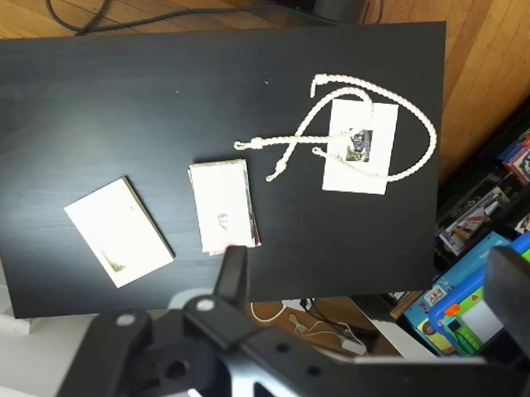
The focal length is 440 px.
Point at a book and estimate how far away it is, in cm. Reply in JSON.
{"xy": [108, 215], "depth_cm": 88.3}
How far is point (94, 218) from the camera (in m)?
0.882
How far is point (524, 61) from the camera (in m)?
1.336
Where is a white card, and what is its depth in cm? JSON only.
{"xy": [365, 149], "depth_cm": 88.2}
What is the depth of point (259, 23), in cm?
125.6
